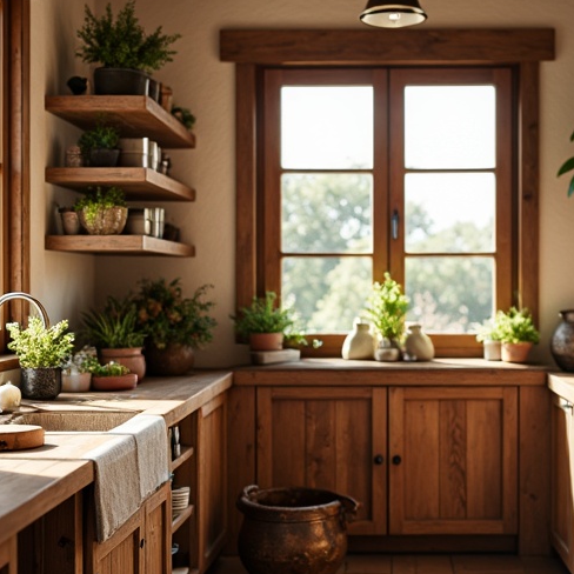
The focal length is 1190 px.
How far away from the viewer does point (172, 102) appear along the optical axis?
19.6 feet

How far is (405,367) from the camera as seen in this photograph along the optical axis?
5587 millimetres

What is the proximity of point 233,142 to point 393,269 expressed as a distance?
104 cm

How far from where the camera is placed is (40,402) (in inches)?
171

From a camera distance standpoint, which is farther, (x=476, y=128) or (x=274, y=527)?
(x=476, y=128)

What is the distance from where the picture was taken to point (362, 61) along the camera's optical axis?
6.00 metres

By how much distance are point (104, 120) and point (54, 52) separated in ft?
1.23

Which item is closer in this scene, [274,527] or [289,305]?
[274,527]

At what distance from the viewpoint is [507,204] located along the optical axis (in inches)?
238

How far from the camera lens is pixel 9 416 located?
151 inches

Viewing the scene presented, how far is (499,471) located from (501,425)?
0.74 feet

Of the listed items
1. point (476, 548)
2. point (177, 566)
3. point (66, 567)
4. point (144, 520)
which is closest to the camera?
point (66, 567)

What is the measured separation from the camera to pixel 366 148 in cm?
611

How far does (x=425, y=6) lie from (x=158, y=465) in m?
3.07

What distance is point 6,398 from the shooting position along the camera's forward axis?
150 inches

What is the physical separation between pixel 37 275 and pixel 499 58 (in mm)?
2541

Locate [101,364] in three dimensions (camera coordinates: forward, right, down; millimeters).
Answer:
(5102, -784, 330)

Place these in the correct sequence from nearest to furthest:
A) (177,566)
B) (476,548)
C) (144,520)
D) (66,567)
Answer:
(66,567), (144,520), (177,566), (476,548)

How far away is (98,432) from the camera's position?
379cm

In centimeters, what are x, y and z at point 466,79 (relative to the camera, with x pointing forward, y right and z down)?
(609, 92, -106)

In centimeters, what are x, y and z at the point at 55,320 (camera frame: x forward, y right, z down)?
(535, -102, 15)

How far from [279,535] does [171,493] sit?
67 centimetres
